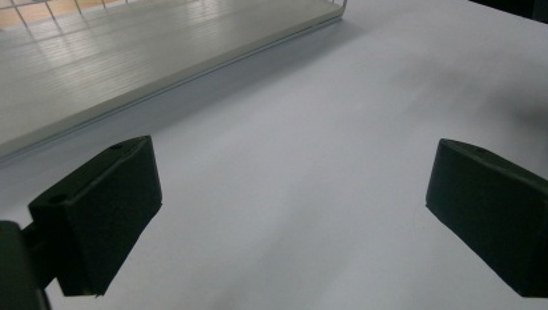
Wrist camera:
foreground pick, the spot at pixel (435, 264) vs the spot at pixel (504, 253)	the spot at pixel (504, 253)
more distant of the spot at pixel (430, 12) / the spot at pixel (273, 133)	the spot at pixel (430, 12)
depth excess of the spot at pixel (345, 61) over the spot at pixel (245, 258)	14.9 cm
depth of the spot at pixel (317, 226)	17.9 cm
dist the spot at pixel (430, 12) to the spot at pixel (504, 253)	45.4 cm
